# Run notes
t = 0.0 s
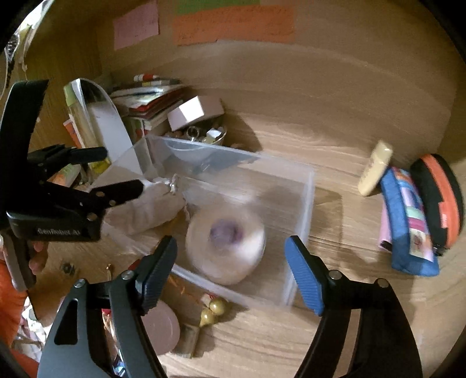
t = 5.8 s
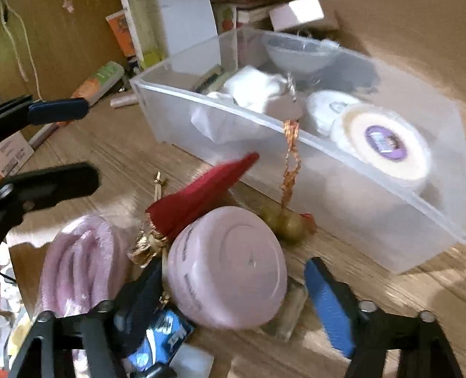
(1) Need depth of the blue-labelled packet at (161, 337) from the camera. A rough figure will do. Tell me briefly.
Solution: Roughly 11 cm from the viewpoint.
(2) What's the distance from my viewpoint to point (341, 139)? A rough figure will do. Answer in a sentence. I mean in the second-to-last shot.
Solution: It's 25 cm away.
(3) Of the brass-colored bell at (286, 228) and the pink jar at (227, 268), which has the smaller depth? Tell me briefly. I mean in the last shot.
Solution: the pink jar
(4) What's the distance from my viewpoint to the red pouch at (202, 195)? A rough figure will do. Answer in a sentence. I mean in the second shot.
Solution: The red pouch at (202, 195) sits about 11 cm away.
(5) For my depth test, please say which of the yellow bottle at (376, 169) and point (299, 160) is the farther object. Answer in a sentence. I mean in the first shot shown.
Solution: My answer is point (299, 160).
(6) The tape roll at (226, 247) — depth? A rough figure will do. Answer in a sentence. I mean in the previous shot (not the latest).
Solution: It's 14 cm away.
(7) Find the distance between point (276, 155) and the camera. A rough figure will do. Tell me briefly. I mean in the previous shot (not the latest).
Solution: About 33 cm from the camera.
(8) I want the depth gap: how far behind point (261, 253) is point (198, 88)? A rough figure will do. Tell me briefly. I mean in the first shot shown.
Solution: Approximately 15 cm.
